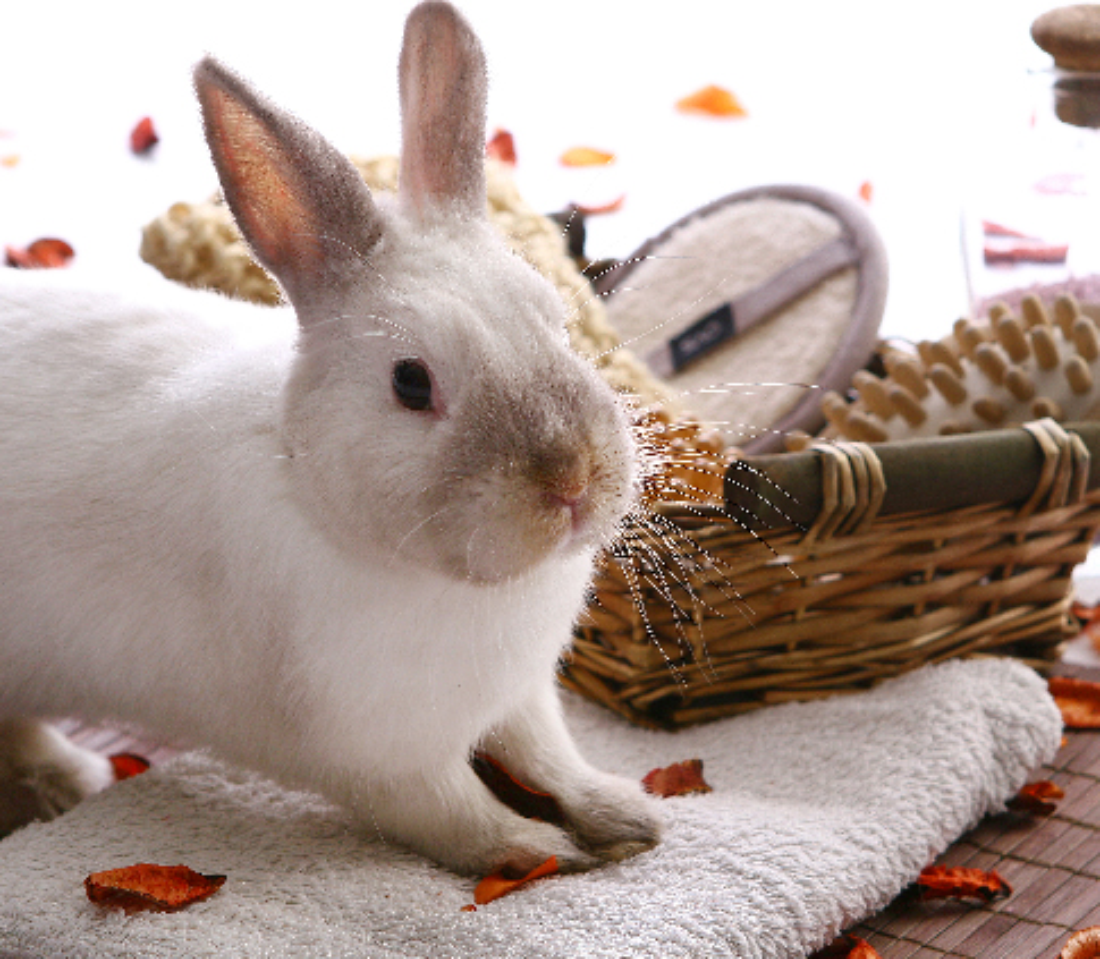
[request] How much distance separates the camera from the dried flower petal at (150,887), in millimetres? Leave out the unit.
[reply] 529
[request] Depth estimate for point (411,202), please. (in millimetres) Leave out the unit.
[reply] 533
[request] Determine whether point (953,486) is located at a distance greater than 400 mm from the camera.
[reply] Yes.
